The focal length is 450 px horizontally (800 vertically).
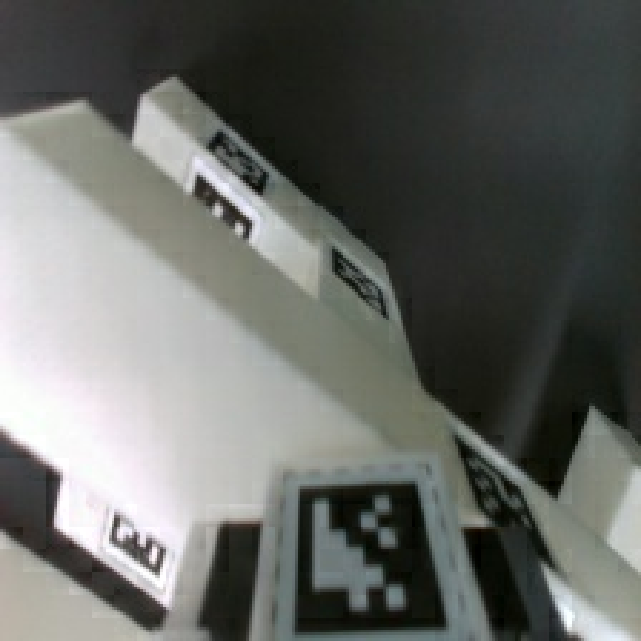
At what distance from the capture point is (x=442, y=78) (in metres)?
0.170

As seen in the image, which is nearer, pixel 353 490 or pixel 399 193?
pixel 353 490

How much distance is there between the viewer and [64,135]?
8.7cm

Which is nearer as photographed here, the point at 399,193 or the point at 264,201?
the point at 264,201

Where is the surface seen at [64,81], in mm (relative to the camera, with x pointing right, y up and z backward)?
(-96, 49, -168)

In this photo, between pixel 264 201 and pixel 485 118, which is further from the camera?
pixel 485 118

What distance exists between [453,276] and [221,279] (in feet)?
0.391

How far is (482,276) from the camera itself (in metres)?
0.183

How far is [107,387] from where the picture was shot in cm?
8.4

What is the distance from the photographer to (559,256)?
0.183 m

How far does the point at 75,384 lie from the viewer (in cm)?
8.3

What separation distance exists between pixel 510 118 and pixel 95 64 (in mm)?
156

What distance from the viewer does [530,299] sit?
0.609ft

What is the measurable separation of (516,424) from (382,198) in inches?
3.21

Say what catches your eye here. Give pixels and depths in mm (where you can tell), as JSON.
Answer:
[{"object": "tag", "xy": [367, 545]}, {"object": "white seat", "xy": [144, 316], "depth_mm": 82}]

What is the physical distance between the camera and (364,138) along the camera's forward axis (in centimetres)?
17.3

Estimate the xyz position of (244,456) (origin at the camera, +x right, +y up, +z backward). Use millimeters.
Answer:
(-15, -15, -87)

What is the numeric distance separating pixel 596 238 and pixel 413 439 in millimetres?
128
